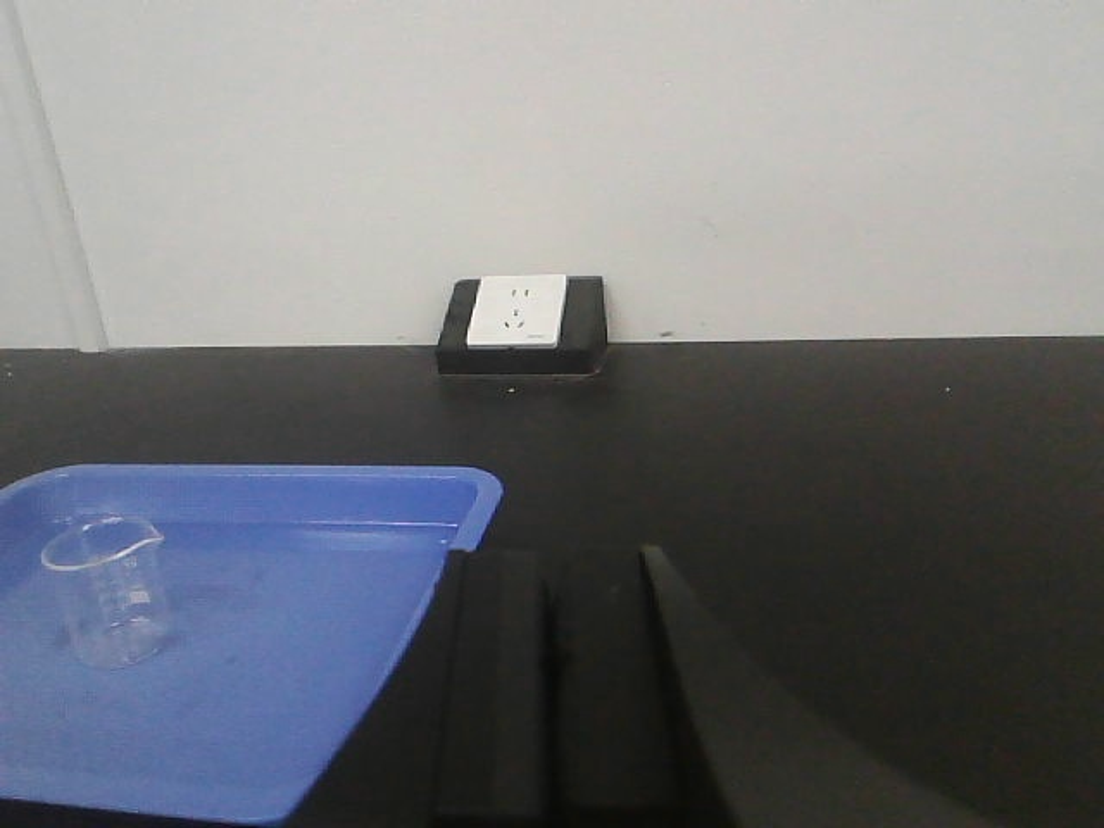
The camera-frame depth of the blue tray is 0.484 metres.
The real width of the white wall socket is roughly 0.086 metres.
